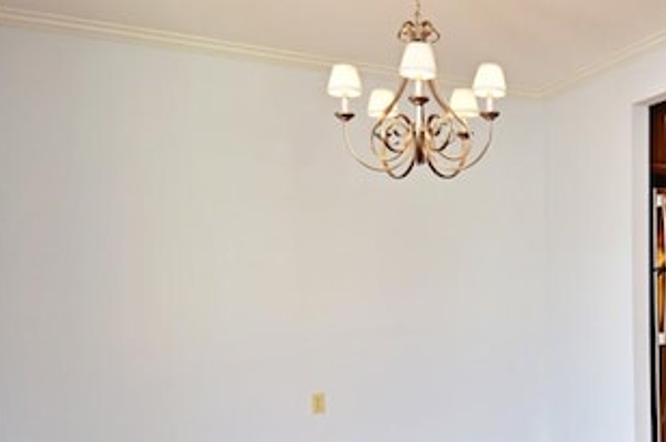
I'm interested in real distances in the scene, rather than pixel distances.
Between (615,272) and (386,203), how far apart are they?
4.78 ft

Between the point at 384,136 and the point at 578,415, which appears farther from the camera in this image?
the point at 578,415

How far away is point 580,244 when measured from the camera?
4875 mm

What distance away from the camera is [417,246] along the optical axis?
4979 millimetres

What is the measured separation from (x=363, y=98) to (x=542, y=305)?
5.93 feet

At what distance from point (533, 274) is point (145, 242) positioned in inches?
97.1

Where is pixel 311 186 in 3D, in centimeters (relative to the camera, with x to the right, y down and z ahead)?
(-11, -19, 478)

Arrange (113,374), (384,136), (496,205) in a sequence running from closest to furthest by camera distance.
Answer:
(384,136) → (113,374) → (496,205)

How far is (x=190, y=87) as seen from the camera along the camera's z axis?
4615 millimetres

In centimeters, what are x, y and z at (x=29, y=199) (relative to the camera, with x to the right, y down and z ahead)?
(-148, -9, 429)

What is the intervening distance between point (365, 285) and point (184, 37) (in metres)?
1.68

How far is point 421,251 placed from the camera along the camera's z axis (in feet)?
16.4

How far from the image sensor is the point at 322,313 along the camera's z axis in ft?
15.5

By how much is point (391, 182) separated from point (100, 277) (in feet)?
5.72

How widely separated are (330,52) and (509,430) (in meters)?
2.62

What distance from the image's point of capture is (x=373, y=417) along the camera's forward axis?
4752 millimetres

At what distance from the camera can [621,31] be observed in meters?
4.10

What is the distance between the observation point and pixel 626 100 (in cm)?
449

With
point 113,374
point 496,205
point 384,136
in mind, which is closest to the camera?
point 384,136

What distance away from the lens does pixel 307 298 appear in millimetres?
4701

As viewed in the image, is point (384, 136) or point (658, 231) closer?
point (384, 136)

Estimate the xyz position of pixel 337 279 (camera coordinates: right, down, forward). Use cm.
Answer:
(3, 35, 478)
